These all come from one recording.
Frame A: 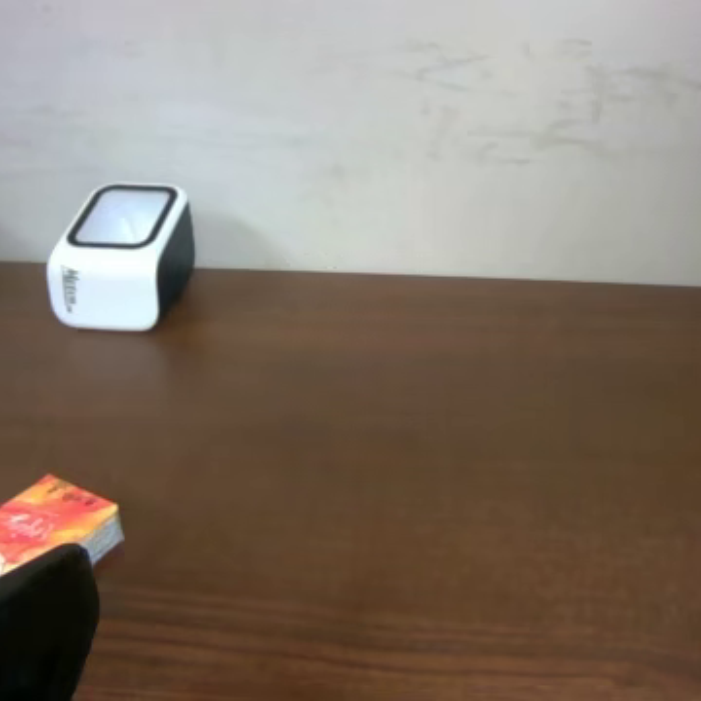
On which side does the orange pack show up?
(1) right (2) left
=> 2
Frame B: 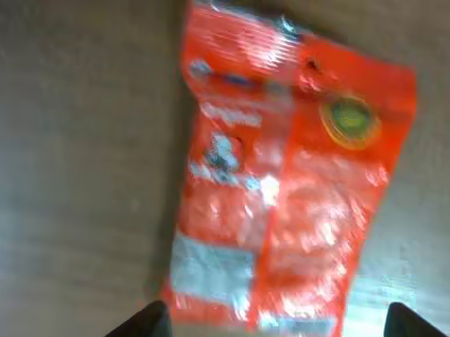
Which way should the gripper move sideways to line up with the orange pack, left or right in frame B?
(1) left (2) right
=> 2
